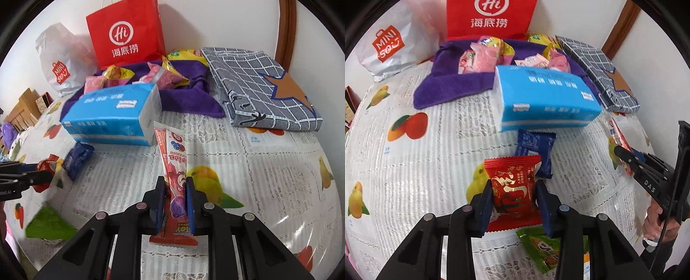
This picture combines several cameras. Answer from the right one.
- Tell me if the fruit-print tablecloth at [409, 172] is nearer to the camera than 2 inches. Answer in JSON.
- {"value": false}
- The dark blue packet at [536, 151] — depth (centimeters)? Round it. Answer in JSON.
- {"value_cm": 15}
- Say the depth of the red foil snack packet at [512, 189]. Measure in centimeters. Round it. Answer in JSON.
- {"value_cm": 10}
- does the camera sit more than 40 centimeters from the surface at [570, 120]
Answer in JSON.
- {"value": false}
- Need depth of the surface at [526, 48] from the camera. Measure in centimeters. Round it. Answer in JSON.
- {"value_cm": 30}
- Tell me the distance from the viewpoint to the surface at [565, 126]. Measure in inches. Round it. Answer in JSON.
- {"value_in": 8}
